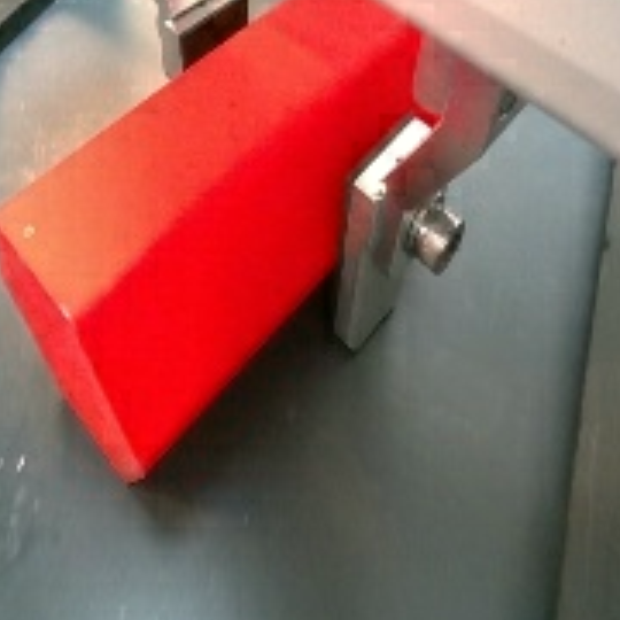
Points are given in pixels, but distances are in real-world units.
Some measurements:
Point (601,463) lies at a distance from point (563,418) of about 20 mm.
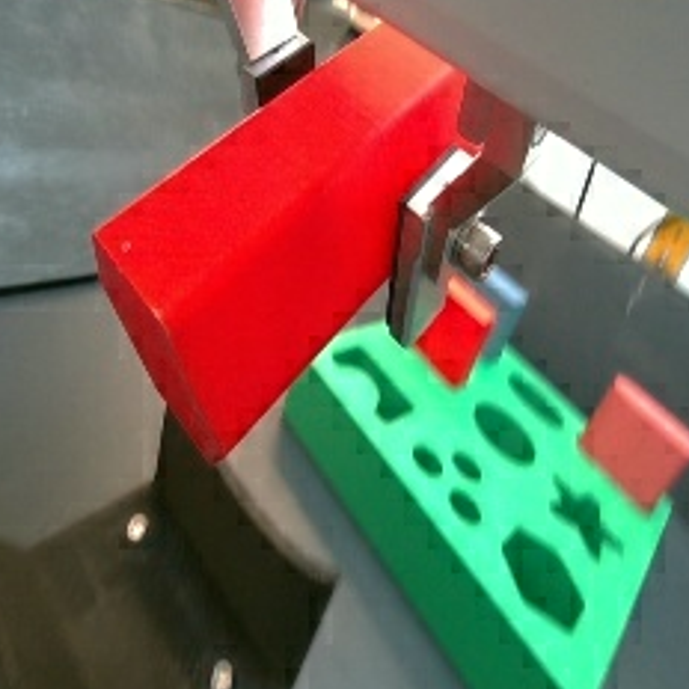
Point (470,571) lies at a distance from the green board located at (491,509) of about 49 mm.
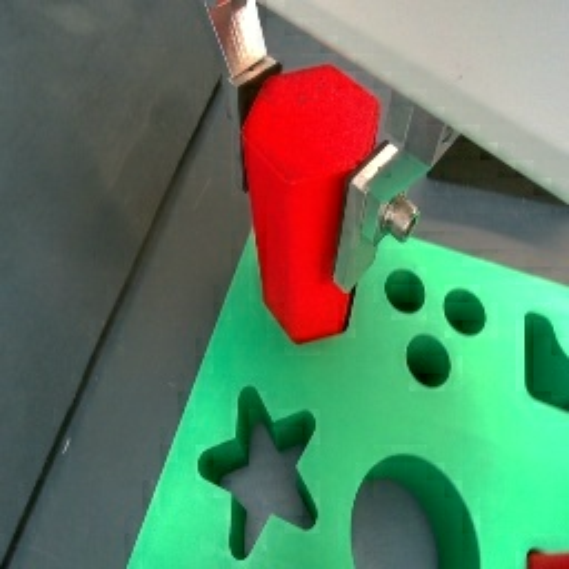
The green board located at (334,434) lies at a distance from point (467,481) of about 61 mm.
